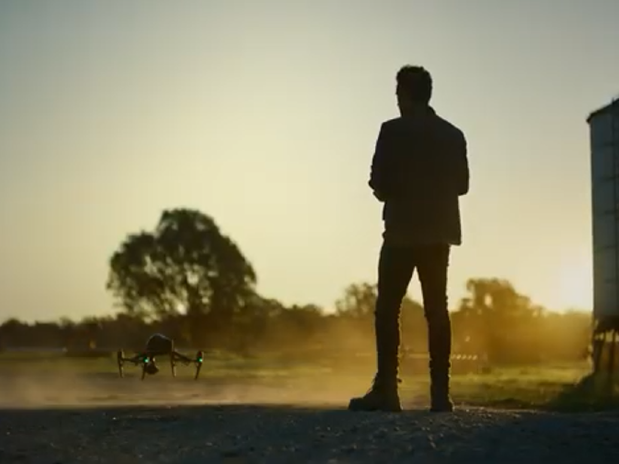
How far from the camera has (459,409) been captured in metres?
8.73

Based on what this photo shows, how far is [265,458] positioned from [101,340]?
67.8 metres

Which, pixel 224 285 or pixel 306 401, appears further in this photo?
pixel 224 285

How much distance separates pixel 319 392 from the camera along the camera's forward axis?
20.7 metres

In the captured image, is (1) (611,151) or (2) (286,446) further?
(1) (611,151)

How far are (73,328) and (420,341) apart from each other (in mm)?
20100

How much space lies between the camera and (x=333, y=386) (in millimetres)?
24719

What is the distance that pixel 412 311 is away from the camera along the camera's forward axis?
2571 inches

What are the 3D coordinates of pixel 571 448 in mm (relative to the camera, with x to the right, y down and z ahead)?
(1279, 1055, 6340)

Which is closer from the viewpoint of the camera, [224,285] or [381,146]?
[381,146]

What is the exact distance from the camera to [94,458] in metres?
6.60

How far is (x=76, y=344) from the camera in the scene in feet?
231

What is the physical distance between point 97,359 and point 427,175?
162 ft

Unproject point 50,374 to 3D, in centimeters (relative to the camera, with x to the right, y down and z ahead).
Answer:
(-624, 343, 3130)

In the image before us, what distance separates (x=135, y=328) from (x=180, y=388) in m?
54.7

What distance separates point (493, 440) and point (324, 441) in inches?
33.6

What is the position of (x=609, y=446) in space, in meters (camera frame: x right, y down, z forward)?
(1.47, 1.05, 6.38)

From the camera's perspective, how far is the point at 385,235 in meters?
9.16

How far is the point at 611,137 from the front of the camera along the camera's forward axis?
34719mm

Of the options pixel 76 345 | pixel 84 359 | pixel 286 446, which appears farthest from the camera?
pixel 76 345

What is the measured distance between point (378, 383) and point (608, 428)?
2187 mm

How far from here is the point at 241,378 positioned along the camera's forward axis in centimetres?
3077

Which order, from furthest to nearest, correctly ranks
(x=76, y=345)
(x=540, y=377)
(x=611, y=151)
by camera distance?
(x=76, y=345), (x=540, y=377), (x=611, y=151)
